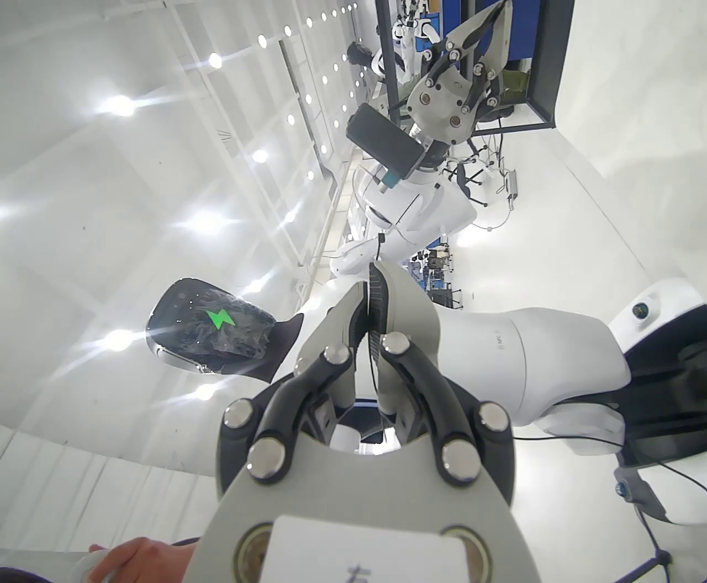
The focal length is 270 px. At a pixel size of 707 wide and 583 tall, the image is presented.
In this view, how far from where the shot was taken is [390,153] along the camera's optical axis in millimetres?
230

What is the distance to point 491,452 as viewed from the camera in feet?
0.202

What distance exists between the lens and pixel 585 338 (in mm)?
476

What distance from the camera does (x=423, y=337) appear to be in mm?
97

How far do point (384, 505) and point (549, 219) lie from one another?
242.7cm

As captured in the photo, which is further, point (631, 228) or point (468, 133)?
point (631, 228)

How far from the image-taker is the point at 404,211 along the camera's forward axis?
0.395 meters

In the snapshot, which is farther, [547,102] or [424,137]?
[547,102]

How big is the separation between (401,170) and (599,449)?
834mm

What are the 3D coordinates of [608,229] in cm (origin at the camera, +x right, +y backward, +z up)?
(128.7, -132.2, 24.0)

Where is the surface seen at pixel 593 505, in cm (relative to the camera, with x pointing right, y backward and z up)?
(121.9, -124.5, -121.5)

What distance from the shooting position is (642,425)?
67.9 centimetres

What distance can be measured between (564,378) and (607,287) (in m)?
1.311

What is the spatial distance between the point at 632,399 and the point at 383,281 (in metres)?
1.045

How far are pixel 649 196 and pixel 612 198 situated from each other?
52.27 inches

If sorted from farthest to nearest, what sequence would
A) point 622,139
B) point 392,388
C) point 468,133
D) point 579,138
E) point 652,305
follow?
point 652,305
point 579,138
point 622,139
point 468,133
point 392,388

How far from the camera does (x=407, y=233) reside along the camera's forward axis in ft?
1.414

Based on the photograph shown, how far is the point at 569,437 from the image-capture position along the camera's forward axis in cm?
52.3

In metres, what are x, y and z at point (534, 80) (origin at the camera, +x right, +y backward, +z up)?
(0.833, -1.213, 0.938)

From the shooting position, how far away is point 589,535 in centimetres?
122.3

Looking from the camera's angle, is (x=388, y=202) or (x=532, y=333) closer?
(x=388, y=202)

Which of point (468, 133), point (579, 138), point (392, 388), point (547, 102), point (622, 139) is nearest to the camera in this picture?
point (392, 388)

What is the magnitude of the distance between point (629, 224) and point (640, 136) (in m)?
1.182
